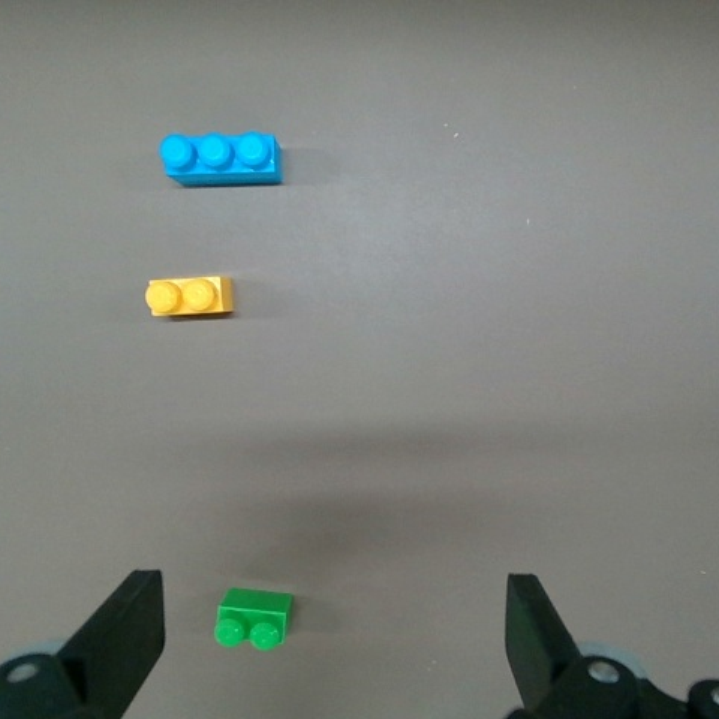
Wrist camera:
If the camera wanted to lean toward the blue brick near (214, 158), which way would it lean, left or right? left
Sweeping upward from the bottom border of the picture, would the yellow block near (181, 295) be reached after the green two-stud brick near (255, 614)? yes
